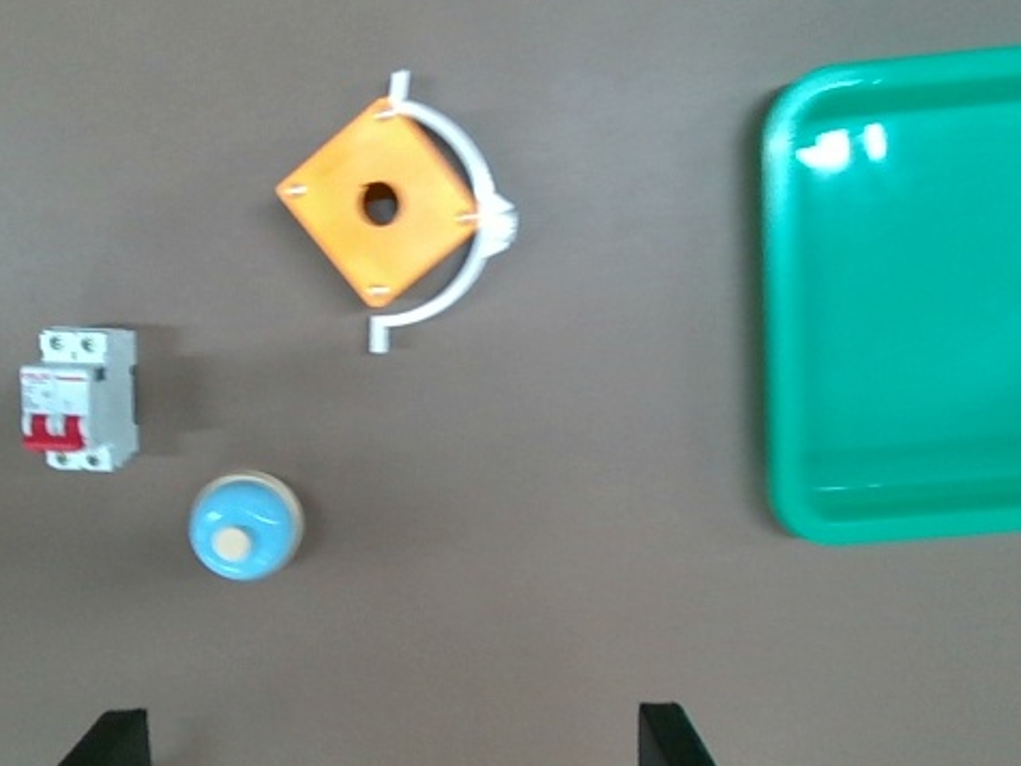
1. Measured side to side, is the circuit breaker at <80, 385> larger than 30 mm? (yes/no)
Yes
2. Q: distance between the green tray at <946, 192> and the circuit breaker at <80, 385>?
~486 mm
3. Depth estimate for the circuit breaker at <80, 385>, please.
~432 mm
